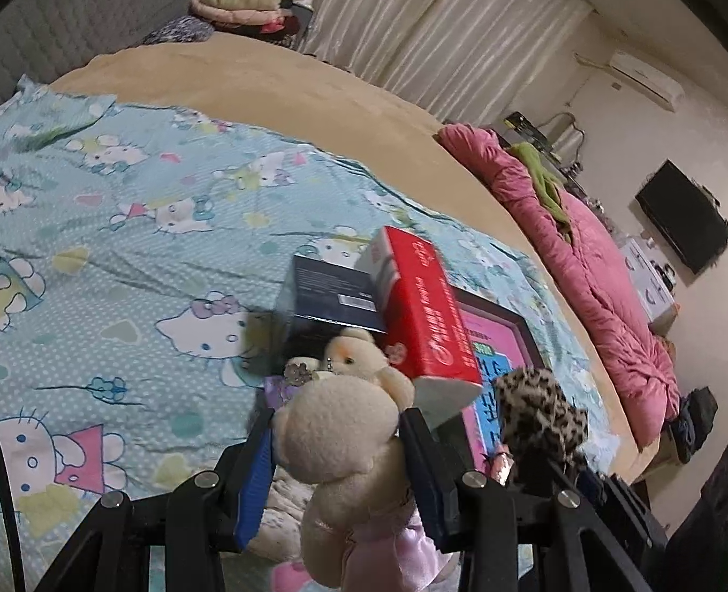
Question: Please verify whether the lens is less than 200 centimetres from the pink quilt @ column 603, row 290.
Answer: Yes

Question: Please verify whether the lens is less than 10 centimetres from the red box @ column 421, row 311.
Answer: No

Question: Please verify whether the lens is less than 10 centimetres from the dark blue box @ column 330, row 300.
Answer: No

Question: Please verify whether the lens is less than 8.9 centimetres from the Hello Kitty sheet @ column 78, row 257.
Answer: No

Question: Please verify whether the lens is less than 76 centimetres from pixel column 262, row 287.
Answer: Yes

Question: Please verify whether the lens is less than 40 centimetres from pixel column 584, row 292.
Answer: No

